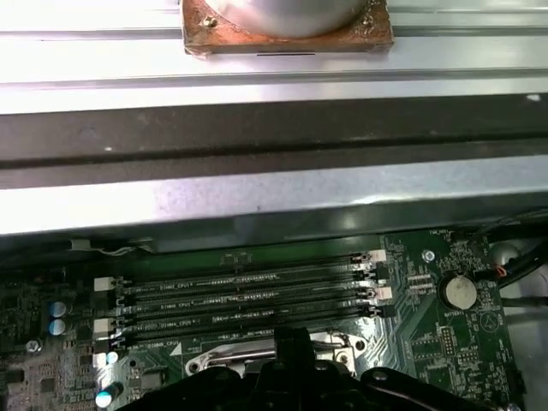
1. Who's closer to the camera, the spot at pixel (465, 73) or the spot at pixel (453, 336)?
the spot at pixel (453, 336)
2. Quick one: depth of the spot at pixel (377, 290)?
approx. 7.3 inches
3. From this vantage point, how far off is the spot at pixel (333, 57)?
approx. 10.1 inches
4. Which has more distance from the camera: the spot at pixel (72, 316) or the spot at pixel (195, 390)?
the spot at pixel (72, 316)
5. Work out how far the spot at pixel (75, 300) is from the camera's viewpoint.
approx. 7.2 inches
6. Checking: how far is the spot at pixel (75, 300) from the spot at pixel (377, 290)?
approx. 6.5 inches
7. Give the 3D distance separating the spot at pixel (465, 73) and the spot at pixel (453, 336).
approx. 7.9 inches
